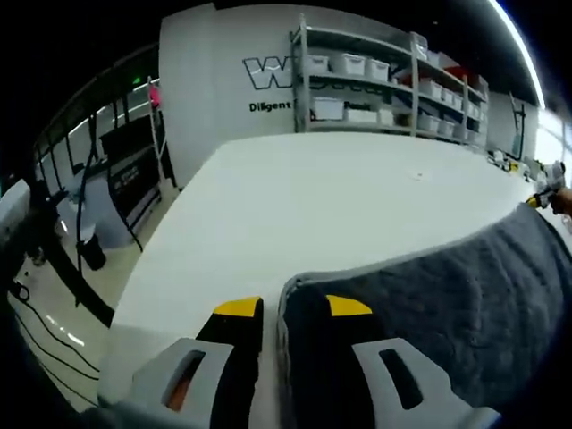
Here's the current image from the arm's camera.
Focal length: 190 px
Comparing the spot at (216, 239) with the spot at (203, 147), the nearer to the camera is the spot at (216, 239).
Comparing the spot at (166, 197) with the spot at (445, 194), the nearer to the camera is the spot at (445, 194).
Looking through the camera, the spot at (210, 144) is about 2.05 m away.
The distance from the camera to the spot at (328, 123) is 1.88 m.
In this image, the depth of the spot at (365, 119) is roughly 2.06 m.
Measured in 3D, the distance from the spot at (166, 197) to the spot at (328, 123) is 2.13 m.
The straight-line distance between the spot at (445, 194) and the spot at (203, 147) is 2.35 m.
